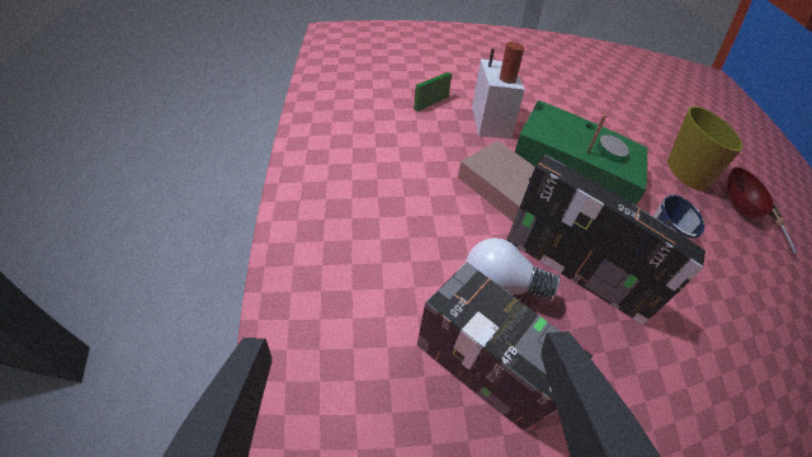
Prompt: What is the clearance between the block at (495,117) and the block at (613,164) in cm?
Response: 1.4 centimeters

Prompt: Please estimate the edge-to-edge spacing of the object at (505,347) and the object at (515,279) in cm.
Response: 2.0 centimeters

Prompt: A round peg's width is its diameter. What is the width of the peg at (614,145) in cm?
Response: 3.9 centimeters

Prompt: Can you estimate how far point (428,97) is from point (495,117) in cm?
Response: 10.1 centimeters

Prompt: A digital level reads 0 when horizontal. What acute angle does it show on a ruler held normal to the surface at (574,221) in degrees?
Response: 0 deg

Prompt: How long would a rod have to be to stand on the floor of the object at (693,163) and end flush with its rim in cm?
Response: 8.3 centimeters

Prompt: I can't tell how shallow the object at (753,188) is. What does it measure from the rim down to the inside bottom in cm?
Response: 3.2 centimeters

